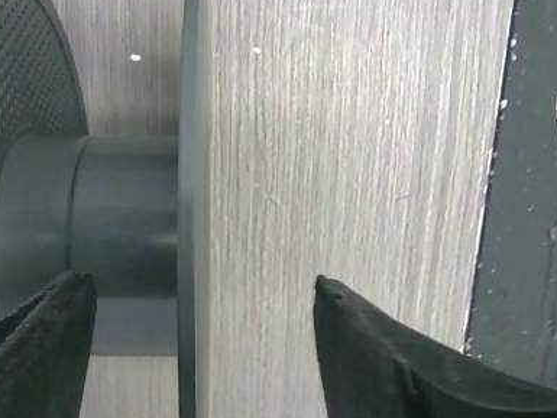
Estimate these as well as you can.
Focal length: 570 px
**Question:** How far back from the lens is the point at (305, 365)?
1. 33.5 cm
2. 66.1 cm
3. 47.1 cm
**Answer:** 1

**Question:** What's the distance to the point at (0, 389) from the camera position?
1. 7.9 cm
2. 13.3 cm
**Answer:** 1

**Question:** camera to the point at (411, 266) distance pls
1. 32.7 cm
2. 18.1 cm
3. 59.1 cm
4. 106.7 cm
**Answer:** 1

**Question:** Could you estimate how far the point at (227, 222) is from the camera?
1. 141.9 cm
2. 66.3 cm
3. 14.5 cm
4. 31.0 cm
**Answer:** 4

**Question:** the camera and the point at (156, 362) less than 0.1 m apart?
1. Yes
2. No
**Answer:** 2

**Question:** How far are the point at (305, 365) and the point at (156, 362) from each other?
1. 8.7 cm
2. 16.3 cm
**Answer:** 1

